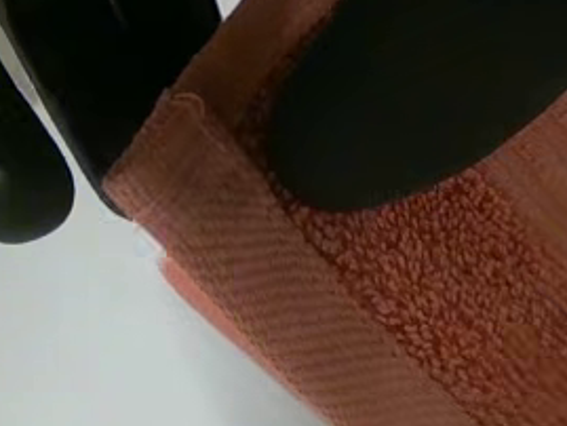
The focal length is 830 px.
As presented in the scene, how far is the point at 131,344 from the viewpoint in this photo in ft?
1.23

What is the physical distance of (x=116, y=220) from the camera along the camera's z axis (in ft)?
1.51

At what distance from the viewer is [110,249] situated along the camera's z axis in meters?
0.44

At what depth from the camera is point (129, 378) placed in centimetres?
36.0

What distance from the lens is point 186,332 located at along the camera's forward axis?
0.35 metres

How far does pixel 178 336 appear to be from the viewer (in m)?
0.35

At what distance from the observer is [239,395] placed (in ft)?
1.00

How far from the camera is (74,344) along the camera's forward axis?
41.2 centimetres

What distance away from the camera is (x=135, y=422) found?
340 mm
